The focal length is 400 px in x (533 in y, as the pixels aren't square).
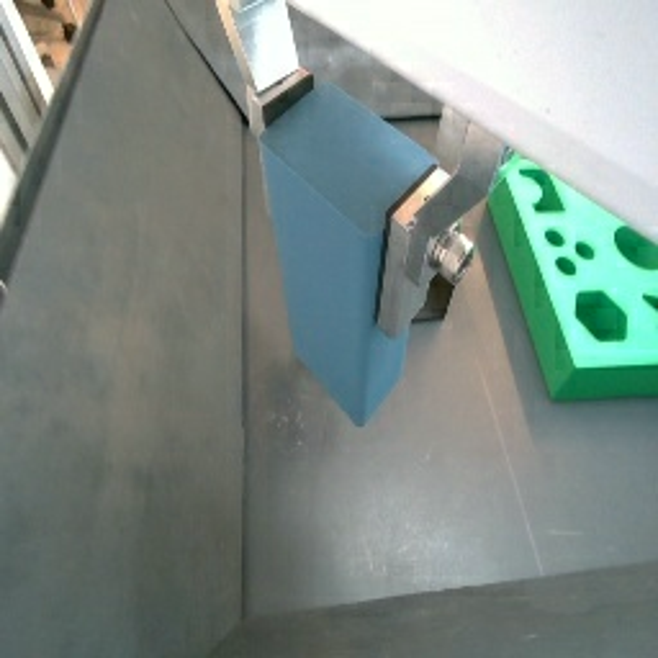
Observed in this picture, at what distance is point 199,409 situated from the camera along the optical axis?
0.352m

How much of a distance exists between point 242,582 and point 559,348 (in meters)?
0.337

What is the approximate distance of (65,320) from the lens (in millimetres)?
296

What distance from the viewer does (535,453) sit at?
0.382 metres

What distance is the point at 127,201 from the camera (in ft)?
1.247

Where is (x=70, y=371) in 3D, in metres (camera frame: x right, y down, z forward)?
(-0.180, 0.023, 0.285)

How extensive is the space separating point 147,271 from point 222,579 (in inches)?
8.32

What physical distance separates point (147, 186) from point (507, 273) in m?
0.414

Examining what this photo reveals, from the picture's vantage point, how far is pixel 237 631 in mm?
300

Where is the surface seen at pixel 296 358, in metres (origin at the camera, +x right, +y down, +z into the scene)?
(-0.026, 0.024, 0.427)

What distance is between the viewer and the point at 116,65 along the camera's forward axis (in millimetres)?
439

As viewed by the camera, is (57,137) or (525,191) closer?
(57,137)

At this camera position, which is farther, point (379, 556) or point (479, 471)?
point (479, 471)

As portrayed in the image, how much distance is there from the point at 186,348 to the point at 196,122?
0.856 ft

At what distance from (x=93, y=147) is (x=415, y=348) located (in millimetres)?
352

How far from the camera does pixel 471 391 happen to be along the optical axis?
412mm

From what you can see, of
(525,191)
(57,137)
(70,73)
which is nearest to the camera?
(57,137)

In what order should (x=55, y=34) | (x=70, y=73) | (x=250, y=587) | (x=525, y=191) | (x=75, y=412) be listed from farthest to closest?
1. (x=55, y=34)
2. (x=525, y=191)
3. (x=70, y=73)
4. (x=250, y=587)
5. (x=75, y=412)

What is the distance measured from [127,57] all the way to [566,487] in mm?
574

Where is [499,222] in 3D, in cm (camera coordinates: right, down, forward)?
(22.5, -10.1, 50.4)

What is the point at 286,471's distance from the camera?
37.3 centimetres

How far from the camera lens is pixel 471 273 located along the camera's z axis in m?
0.483
